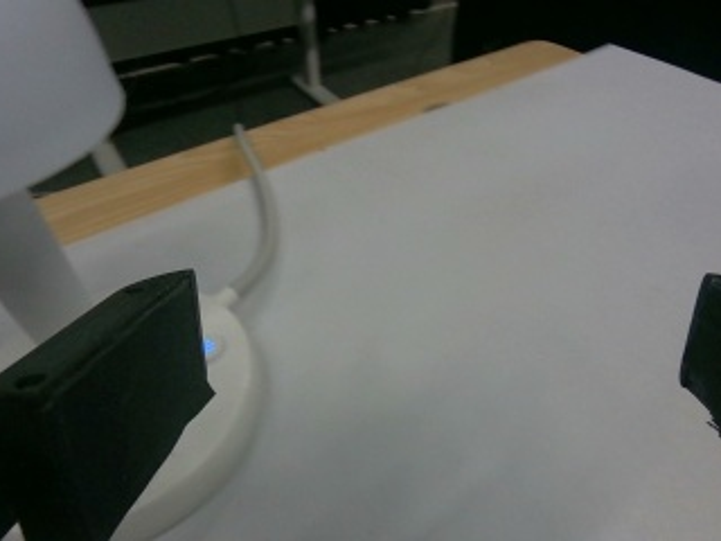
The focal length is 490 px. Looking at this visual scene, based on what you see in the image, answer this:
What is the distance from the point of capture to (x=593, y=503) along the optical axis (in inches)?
7.63

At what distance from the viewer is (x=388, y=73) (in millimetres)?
1872

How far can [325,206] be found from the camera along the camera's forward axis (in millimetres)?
337

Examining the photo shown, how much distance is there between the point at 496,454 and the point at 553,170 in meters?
0.24

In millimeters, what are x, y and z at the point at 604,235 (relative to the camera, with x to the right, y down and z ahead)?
(162, -23, 312)

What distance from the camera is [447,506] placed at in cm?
19.6

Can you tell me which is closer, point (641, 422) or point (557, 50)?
point (641, 422)

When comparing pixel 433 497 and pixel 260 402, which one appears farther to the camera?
pixel 260 402

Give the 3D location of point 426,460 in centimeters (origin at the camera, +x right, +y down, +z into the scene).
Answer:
(2.9, 8.2, 21.0)

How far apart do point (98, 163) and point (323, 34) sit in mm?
1021

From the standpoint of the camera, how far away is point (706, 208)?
33.0 centimetres

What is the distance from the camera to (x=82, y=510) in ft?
0.20

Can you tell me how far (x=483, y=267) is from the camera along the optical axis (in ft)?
0.96

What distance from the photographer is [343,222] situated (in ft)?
1.07

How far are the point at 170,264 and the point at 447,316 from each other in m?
0.17

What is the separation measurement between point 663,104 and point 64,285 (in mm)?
502

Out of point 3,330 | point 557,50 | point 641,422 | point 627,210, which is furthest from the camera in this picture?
point 557,50
